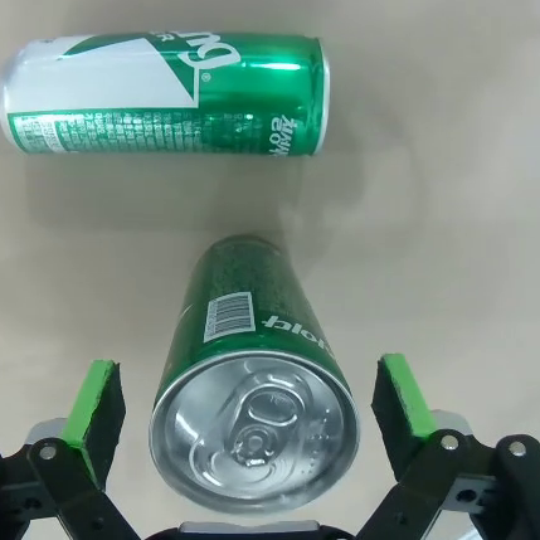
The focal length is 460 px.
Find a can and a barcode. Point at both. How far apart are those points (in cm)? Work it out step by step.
Can: at (139, 92), depth ~ 16.7 cm
Barcode: at (230, 314), depth ~ 12.3 cm
Gap in the image plane ~ 8.4 cm
Depth gap = 16.7 - 12.3 = 4.4 cm
Distance = sqrt(gap in the image plane**2 + depth gap**2) = sqrt(8.4**2 + 4.4**2) = 9.5 cm
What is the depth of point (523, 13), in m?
0.192
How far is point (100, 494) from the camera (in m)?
0.080
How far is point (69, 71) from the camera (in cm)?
16.5
